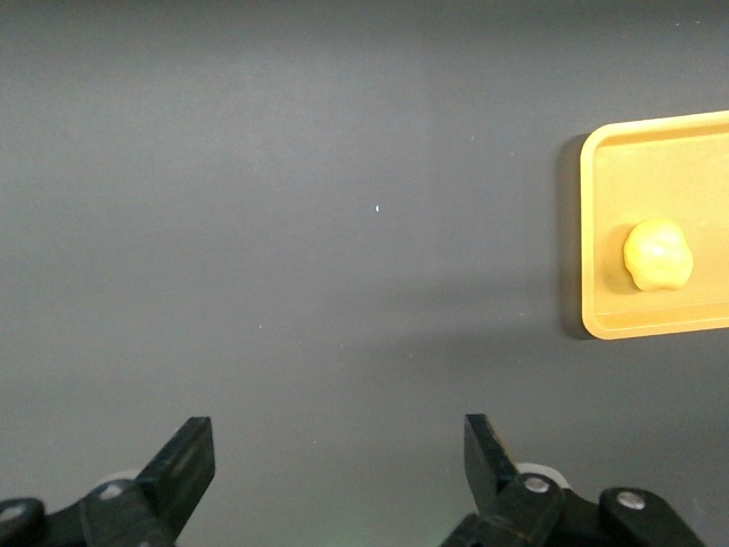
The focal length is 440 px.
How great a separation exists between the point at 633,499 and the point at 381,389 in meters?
0.520

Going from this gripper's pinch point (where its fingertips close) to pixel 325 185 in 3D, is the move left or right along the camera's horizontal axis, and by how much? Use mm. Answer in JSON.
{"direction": "left", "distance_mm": 43}

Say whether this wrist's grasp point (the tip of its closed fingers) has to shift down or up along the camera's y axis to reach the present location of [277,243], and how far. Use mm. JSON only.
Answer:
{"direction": "up", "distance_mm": 107}

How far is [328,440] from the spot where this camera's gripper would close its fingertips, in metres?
0.489

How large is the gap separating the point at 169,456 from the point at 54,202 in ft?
1.864

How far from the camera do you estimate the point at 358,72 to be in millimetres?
521

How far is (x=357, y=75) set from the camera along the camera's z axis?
1.712 ft

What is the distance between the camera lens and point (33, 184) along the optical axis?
0.549 m

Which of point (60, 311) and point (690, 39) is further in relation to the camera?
point (60, 311)

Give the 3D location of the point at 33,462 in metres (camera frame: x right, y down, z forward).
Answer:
(-0.482, 0.265, 0.632)

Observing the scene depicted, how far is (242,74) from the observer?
52.2 centimetres

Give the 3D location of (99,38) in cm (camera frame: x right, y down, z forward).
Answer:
(-31.6, -28.2, 51.4)

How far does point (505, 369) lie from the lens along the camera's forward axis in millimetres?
599

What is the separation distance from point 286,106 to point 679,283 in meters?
0.514

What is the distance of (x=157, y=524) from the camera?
0.089m

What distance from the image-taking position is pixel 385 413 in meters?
0.613

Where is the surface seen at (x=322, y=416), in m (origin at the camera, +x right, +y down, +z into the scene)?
(-0.063, 0.192, 0.614)

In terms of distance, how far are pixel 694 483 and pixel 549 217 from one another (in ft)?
1.484

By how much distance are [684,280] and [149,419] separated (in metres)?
0.716

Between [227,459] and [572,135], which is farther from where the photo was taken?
[227,459]

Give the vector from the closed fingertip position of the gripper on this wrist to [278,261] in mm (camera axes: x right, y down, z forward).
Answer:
(-105, -84, 405)

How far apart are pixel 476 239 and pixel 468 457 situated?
1.453 feet

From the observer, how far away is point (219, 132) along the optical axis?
53.6cm

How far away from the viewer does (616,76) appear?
52.0cm

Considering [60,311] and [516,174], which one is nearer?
[516,174]
